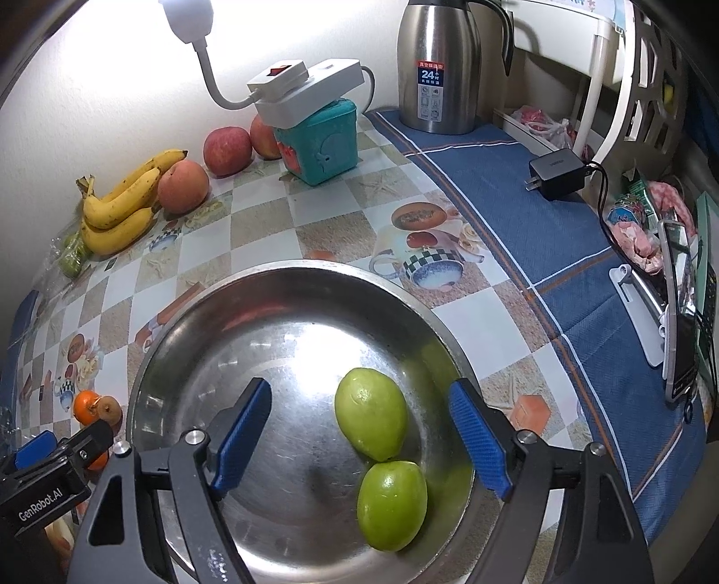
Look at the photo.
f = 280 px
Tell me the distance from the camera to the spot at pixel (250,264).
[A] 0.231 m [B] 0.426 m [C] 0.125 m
[A]
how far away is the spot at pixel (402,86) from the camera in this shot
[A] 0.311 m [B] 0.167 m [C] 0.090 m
[A]
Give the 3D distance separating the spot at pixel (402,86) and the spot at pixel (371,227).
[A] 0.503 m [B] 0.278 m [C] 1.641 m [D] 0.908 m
[B]
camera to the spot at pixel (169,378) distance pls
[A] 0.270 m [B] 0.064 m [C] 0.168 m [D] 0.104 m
[C]
